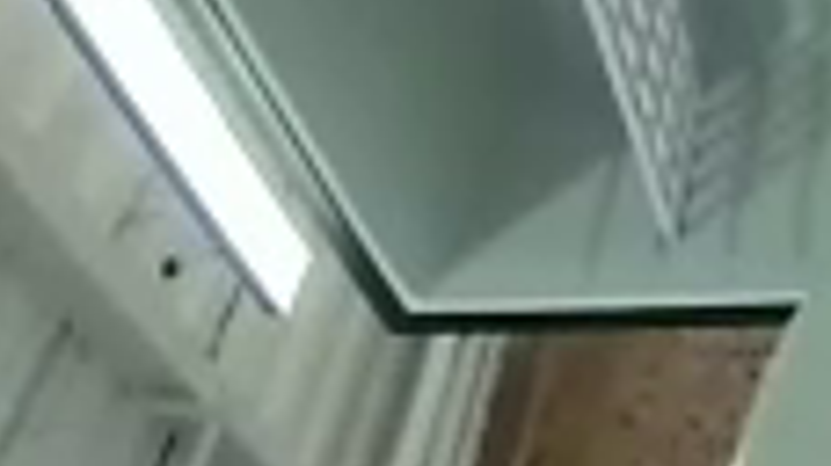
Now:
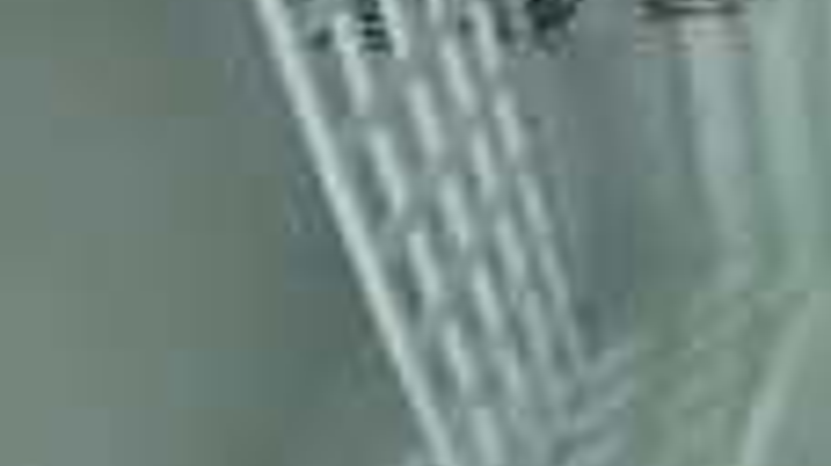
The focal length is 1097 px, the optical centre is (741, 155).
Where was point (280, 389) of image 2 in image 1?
[509, 122]
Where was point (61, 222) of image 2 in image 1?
[373, 29]
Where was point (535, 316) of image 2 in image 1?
[671, 66]
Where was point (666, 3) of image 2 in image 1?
out of view
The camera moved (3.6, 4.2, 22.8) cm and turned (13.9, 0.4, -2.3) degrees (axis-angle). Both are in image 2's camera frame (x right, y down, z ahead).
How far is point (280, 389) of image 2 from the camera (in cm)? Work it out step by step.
In image 1: (509, 122)
Lens distortion: too large to triangulate
Estimated depth ≈ 45.3 cm
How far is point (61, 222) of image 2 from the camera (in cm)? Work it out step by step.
In image 1: (373, 29)
Lens distortion: too large to triangulate
Estimated depth ≈ 35.7 cm
